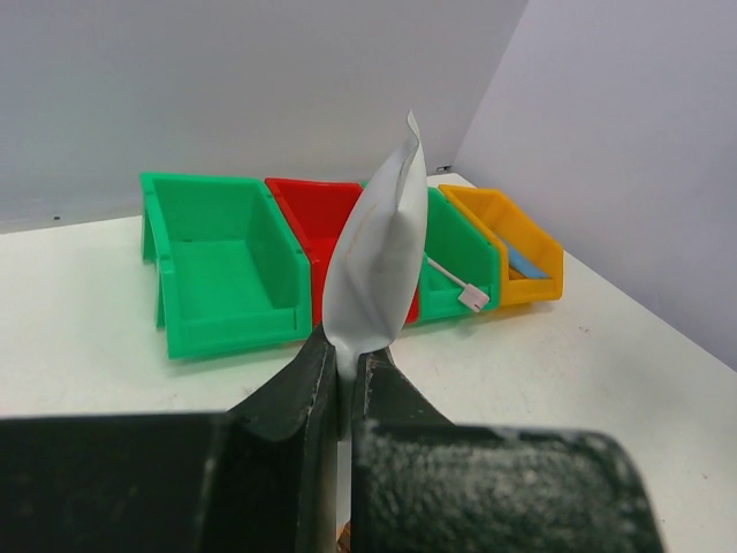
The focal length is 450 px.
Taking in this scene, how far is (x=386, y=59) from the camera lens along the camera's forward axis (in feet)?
2.127

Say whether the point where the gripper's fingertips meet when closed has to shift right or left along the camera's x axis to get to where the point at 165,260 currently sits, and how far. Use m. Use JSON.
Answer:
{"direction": "left", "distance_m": 0.147}

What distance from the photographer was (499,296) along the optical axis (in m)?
0.526

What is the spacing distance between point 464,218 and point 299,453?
0.535 m

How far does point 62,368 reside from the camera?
13.12 inches

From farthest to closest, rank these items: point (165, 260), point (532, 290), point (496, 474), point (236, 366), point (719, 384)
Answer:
point (719, 384) > point (532, 290) > point (236, 366) > point (165, 260) > point (496, 474)

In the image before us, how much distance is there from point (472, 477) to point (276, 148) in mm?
641

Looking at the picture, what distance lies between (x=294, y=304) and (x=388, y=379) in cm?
31.2

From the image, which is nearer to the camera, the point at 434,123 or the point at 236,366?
the point at 236,366

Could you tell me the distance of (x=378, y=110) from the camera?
706mm

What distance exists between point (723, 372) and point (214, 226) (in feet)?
2.338

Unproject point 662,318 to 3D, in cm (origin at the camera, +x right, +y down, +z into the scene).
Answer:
(48.4, 6.0, 73.1)

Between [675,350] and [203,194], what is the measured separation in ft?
2.157

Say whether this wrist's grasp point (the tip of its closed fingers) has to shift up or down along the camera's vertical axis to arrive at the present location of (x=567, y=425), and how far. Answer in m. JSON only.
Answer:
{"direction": "down", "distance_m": 0.129}

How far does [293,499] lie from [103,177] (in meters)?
0.537

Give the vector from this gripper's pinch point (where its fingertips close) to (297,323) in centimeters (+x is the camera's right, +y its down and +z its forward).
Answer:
(-5.4, 1.9, 24.2)

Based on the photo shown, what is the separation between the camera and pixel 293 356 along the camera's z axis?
0.413 meters

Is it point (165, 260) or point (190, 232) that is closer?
point (165, 260)

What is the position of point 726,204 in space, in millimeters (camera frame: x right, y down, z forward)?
(515, -110, 640)

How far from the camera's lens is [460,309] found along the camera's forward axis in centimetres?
49.5

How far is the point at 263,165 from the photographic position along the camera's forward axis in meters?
0.629

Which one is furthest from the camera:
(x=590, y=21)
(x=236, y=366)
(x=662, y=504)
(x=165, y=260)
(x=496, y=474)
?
(x=590, y=21)

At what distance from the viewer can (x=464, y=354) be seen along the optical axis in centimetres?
49.0

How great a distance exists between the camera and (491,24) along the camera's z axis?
2.438 ft

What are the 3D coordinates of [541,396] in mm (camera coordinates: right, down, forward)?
(186, 122, 476)

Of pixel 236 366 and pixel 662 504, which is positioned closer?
pixel 236 366

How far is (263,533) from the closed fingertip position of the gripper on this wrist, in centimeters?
10.3
